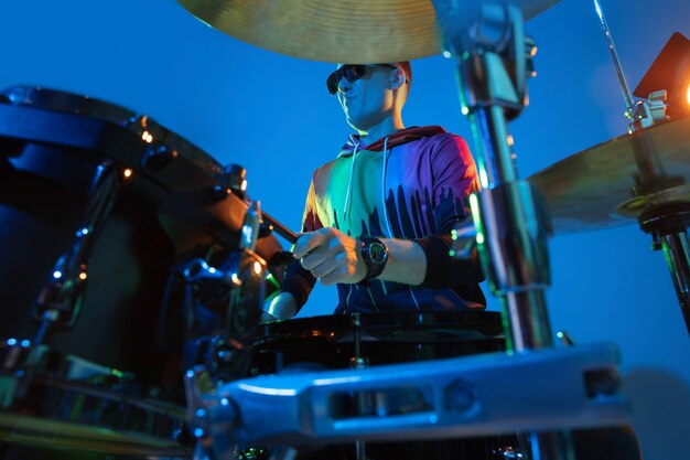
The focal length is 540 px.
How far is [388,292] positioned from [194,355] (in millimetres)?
615

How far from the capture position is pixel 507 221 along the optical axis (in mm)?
375

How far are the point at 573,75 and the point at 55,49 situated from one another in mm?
2006

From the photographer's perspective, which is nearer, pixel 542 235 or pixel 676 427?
pixel 542 235

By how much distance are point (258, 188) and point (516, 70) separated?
1.69 meters

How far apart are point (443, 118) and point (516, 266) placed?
1.68 metres

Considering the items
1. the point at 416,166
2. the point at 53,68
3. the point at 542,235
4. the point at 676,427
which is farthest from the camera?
the point at 53,68

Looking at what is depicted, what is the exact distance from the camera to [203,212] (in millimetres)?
527

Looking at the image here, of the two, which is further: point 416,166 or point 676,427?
point 676,427

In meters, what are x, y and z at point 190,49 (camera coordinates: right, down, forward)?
(-0.66, -0.77, 2.33)

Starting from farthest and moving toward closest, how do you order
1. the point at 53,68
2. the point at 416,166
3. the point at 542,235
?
the point at 53,68 → the point at 416,166 → the point at 542,235

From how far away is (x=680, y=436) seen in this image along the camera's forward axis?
1.44 metres

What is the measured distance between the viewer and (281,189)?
2018 mm

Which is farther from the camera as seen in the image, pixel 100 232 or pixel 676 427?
pixel 676 427

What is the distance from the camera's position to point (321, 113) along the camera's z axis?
7.07 ft

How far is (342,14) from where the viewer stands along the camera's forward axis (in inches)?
38.1

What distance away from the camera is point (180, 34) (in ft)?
7.73

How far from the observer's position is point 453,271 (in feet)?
2.92

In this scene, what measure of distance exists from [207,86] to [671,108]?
168cm

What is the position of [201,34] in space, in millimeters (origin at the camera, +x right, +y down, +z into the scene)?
(-624, -846, 2361)

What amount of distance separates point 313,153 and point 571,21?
3.31 ft

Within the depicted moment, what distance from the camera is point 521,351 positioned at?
342 mm

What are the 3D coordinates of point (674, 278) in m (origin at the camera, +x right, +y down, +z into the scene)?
(0.69, 0.10, 1.15)
